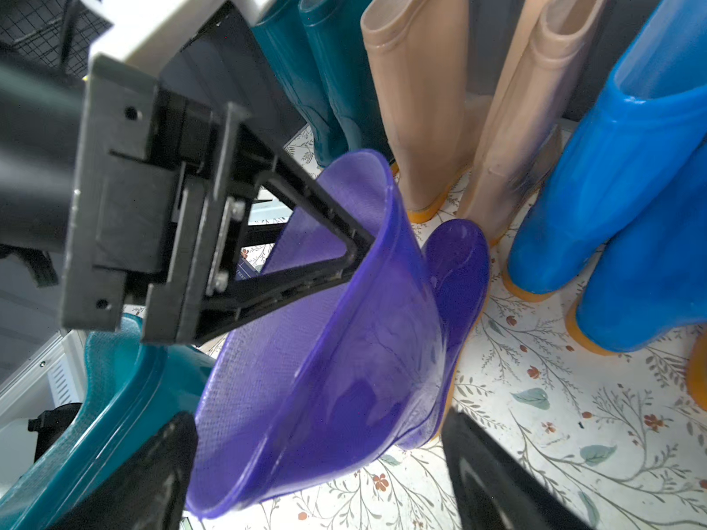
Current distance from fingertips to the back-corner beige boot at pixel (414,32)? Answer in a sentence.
It's 28.1 cm.
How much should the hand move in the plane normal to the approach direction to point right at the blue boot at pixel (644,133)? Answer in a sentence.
Aligning the claw with the blue boot at pixel (644,133) in the gripper's frame takes 15.9 cm to the right and 7.4 cm up.
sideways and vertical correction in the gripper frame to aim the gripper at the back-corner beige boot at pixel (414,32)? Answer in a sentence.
It's 7.3 cm to the right and 13.5 cm up in the gripper's frame.
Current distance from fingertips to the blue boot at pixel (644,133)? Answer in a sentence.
It's 20.1 cm.
